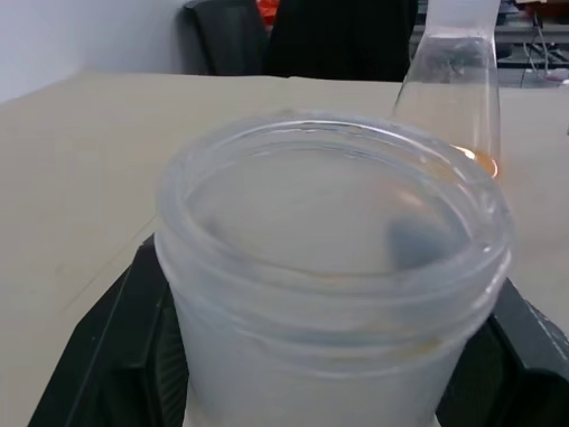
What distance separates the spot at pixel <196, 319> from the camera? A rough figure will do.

Approx. 63 mm

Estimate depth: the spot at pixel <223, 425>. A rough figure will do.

Approx. 73 mm

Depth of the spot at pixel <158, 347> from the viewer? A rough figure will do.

Approx. 61 mm

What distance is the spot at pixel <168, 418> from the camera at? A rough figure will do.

Approx. 65 mm

